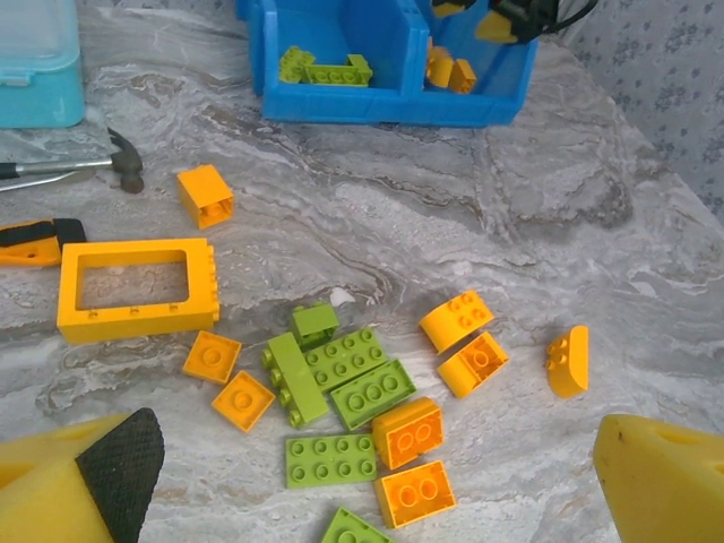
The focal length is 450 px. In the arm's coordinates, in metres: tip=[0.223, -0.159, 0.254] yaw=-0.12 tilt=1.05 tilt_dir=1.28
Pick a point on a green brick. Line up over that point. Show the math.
Green brick: pixel (333, 458)
Where the gripper would land: (267, 522)
Gap right in the picture ≈ 0.039 m
Gap up in the picture ≈ 0.040 m
Picture right, in the arm's axes = (cos(yaw), sin(yaw)) = (cos(-0.12), sin(-0.12)) = (0.993, -0.120)
Picture up, in the arm's axes = (-sin(yaw), cos(yaw)) = (0.120, 0.993)
Move = gap right × picture right + gap up × picture up = 0.039 × (0.993, -0.120) + 0.040 × (0.120, 0.993) = (0.044, 0.035) m
New position = tip + move = (0.223, -0.159) + (0.044, 0.035) = (0.267, -0.124) m
Distance to move = √(0.044² + 0.035²) = 0.056 m
Lined up before moving (within 0.02 m)? 0.056 ≥ 0.02, so no
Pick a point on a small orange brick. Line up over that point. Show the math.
Small orange brick: pixel (212, 356)
Where the gripper would land: (267, 522)
Gap right in the picture ≈ -0.054 m
Gap up in the picture ≈ 0.104 m
Picture right, in the arm's axes = (cos(yaw), sin(yaw)) = (cos(-0.12), sin(-0.12)) = (0.993, -0.120)
Picture up, in the arm's axes = (-sin(yaw), cos(yaw)) = (0.120, 0.993)
Move = gap right × picture right + gap up × picture up = -0.054 × (0.993, -0.120) + 0.104 × (0.120, 0.993) = (-0.041, 0.110) m
New position = tip + move = (0.223, -0.159) + (-0.041, 0.110) = (0.182, -0.049) m
Distance to move = √((-0.041)² + 0.110²) = 0.117 m
Lined up before moving (within 0.02 m)? 0.117 ≥ 0.02, so no
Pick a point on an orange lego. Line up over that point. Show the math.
Orange lego: pixel (419, 492)
Where the gripper would land: (267, 522)
Gap right in the picture ≈ 0.098 m
Gap up in the picture ≈ 0.019 m
Picture right, in the arm's axes = (cos(yaw), sin(yaw)) = (cos(-0.12), sin(-0.12)) = (0.993, -0.120)
Picture up, in the arm's axes = (-sin(yaw), cos(yaw)) = (0.120, 0.993)
Move = gap right × picture right + gap up × picture up = 0.098 × (0.993, -0.120) + 0.019 × (0.120, 0.993) = (0.100, 0.007) m
New position = tip + move = (0.223, -0.159) + (0.100, 0.007) = (0.323, -0.152) m
Distance to move = √(0.100² + 0.007²) = 0.100 m
Lined up before moving (within 0.02 m)? 0.100 ≥ 0.02, so no
